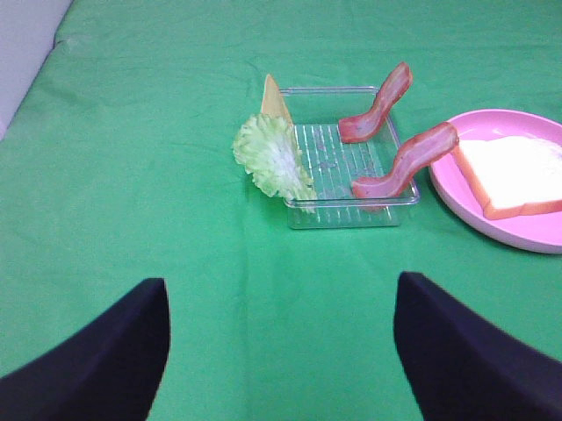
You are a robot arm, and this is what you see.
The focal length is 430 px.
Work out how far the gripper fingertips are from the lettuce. 33.1 cm
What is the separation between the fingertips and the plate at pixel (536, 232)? 42.9 cm
